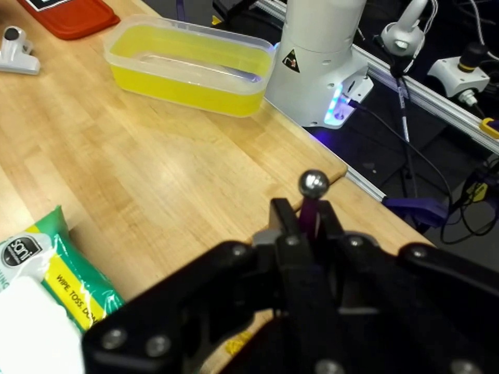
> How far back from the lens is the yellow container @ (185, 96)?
53.3 cm
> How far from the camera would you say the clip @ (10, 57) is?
56.8 cm
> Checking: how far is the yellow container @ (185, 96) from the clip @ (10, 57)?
27.5 cm
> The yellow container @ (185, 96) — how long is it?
23.2 cm
